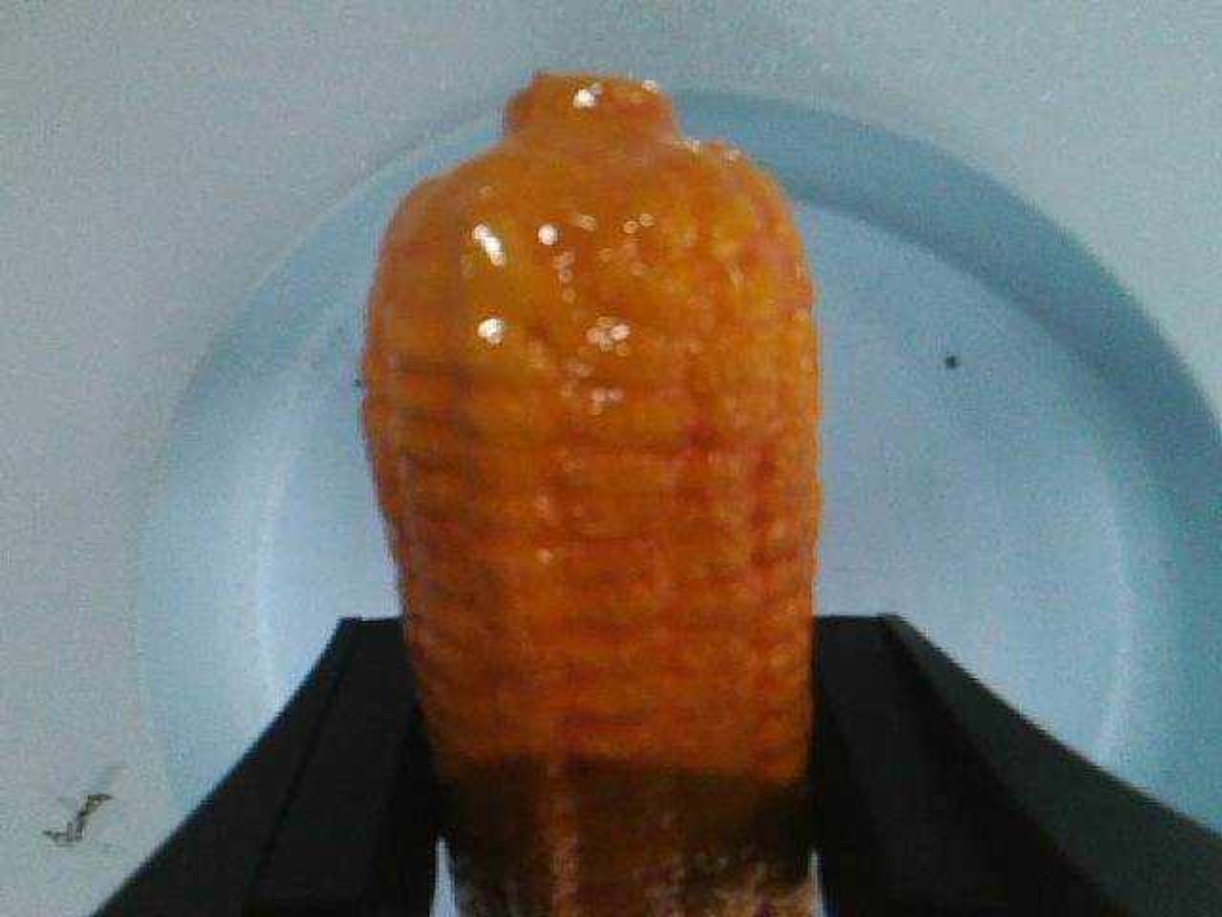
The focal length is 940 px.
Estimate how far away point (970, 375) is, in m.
0.16
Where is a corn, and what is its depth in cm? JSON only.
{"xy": [592, 371], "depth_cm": 7.9}
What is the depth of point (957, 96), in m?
0.16
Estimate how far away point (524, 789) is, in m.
0.09
